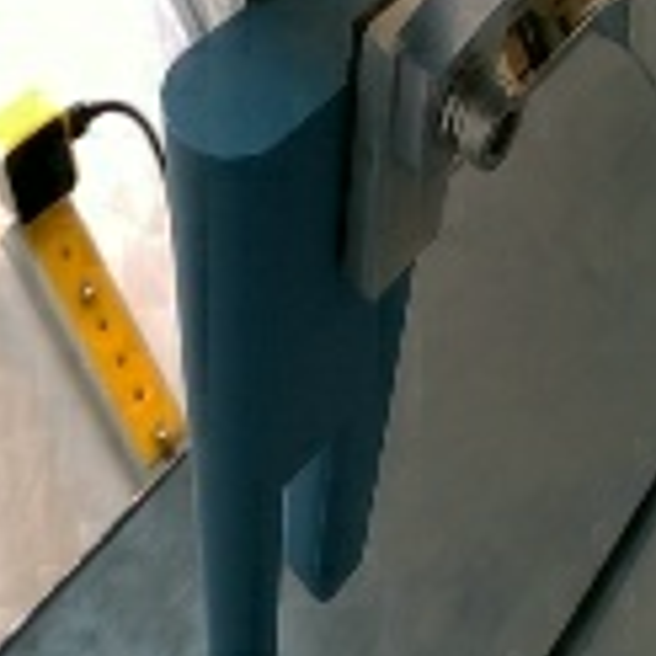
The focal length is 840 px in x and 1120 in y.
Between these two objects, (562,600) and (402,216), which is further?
(562,600)

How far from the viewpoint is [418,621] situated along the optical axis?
41.5 cm

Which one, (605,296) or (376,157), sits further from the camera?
(605,296)

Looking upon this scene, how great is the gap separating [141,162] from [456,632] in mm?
313

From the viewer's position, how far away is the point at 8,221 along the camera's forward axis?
0.521 m

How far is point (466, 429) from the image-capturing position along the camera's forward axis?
1.563ft

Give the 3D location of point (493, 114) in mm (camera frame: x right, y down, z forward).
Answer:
(22, -21, 113)

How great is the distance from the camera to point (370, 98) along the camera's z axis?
0.120 meters

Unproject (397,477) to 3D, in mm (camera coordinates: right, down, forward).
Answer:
(37, 61, 460)

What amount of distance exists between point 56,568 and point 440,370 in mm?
256

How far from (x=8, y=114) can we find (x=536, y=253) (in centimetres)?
33.2

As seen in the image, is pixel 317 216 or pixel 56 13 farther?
pixel 56 13

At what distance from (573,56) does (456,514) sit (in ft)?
1.120

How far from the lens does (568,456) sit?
1.532 feet

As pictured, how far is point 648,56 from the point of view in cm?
65.2

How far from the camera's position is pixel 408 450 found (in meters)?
0.469

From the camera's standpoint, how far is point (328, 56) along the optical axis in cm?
12.5

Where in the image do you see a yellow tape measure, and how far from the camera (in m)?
[104,290], 0.510 m
